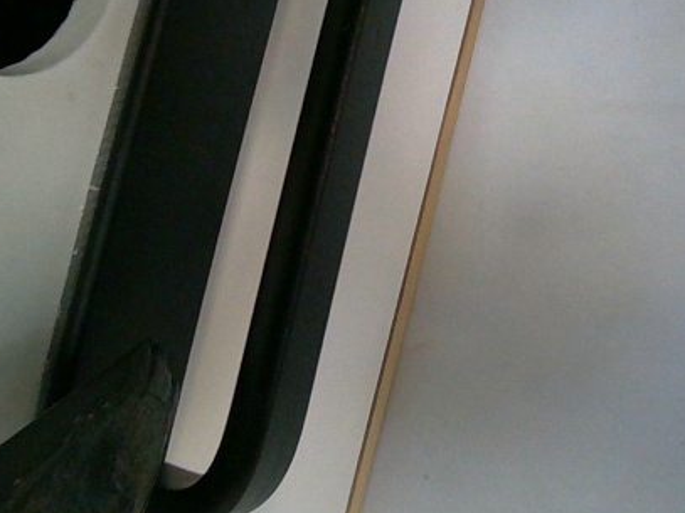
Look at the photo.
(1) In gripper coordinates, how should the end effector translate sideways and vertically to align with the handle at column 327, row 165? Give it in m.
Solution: You'd move 0.016 m to the left and 0.031 m up.
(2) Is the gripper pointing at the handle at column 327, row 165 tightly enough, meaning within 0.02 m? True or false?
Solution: false
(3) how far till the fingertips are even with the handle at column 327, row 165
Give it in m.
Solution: 0.010 m or so.
